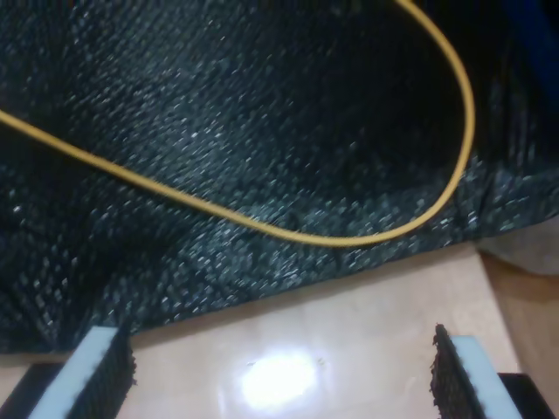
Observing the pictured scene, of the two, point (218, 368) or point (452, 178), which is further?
point (452, 178)

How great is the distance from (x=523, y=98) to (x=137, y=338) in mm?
390

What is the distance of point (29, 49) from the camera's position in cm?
45.7

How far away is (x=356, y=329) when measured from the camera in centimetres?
40.6

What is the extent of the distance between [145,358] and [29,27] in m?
0.302

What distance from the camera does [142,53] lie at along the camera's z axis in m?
0.465

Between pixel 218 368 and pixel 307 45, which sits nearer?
pixel 218 368

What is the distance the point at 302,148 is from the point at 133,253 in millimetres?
161

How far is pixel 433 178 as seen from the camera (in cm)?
44.9

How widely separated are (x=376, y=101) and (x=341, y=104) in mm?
31

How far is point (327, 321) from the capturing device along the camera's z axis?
1.333 feet

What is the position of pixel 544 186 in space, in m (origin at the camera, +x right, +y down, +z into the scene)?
(0.218, -0.018, 0.453)

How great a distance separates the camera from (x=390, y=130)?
1.514 feet

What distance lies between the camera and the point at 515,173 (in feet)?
1.501

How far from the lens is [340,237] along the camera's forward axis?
0.422 meters

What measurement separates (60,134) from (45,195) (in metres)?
0.053

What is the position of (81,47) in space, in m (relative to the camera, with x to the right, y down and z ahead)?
(-0.176, -0.138, 0.462)

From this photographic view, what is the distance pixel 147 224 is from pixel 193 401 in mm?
136

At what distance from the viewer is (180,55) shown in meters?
0.468

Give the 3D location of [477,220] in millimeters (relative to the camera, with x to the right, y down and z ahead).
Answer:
(157, 10, 440)
